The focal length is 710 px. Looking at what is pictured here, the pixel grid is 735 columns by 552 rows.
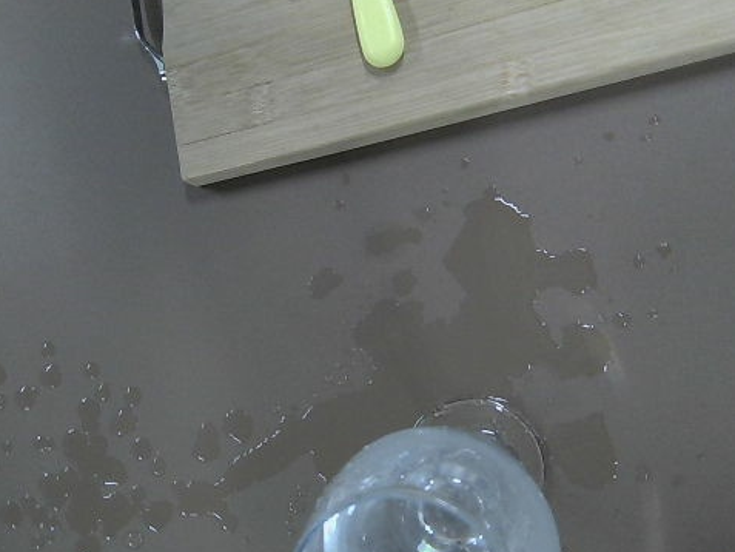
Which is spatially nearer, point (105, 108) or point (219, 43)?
point (219, 43)

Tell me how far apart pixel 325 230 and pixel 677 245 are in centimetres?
18.0

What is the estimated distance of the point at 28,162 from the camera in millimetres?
444

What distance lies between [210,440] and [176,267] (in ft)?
0.337

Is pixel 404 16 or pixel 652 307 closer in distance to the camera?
pixel 652 307

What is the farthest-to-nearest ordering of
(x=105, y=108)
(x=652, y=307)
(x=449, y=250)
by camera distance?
(x=105, y=108) → (x=449, y=250) → (x=652, y=307)

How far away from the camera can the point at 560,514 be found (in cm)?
35.8

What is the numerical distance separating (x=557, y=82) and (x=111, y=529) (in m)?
0.352

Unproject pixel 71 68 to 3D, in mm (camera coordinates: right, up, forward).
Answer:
(-184, 129, 441)

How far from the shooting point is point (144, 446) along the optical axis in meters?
0.413

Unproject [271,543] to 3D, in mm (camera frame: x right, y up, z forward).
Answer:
(-53, -149, 391)

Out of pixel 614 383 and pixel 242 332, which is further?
pixel 242 332

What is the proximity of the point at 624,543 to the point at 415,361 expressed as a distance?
135 millimetres

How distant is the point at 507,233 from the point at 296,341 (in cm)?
12.9

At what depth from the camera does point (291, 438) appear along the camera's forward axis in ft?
1.288

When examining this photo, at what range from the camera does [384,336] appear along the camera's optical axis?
0.386m

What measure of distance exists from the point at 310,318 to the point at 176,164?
0.124m

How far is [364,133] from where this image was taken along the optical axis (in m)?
0.383

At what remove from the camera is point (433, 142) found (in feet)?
1.279

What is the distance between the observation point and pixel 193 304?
41.3 cm

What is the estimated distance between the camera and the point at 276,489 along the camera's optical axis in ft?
1.288

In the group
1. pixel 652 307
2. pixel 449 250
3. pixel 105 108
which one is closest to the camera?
pixel 652 307

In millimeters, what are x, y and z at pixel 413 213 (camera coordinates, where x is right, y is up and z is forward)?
(25, 34, 388)
